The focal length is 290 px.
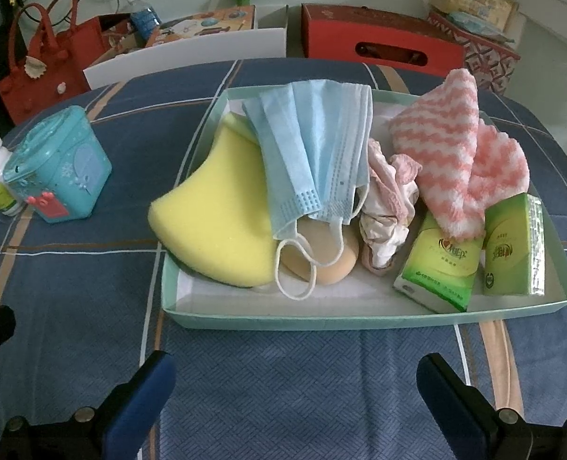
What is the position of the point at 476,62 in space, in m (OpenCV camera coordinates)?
(0.448, -0.424, 0.495)

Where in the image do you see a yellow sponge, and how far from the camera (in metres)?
(216,218), 0.151 metres

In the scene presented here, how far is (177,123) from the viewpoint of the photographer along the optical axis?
0.297 meters

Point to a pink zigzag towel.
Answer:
[454,147]

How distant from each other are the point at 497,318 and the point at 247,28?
0.595 m

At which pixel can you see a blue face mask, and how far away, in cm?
(315, 154), 14.8 cm

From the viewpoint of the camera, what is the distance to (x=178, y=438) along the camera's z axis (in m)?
0.123

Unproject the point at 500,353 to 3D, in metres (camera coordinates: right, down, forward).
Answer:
(0.147, 0.078, 0.141)

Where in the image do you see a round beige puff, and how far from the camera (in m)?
[330,256], 0.163 m

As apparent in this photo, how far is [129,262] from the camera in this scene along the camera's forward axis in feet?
0.635

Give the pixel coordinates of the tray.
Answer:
[364,318]

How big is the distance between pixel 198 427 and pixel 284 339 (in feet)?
0.238

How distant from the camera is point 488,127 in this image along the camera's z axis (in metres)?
0.173

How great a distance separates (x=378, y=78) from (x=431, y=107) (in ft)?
0.594

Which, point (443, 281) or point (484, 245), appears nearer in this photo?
point (443, 281)

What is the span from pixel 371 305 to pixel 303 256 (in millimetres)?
52

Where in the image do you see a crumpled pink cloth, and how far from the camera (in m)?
(385, 205), 0.155 m

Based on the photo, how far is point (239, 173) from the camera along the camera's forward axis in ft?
0.544

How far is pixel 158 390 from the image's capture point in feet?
0.261

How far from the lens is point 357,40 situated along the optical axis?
0.459 m

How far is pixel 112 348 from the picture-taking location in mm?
155

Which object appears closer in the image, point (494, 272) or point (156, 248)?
point (494, 272)

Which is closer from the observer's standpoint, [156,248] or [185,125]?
[156,248]
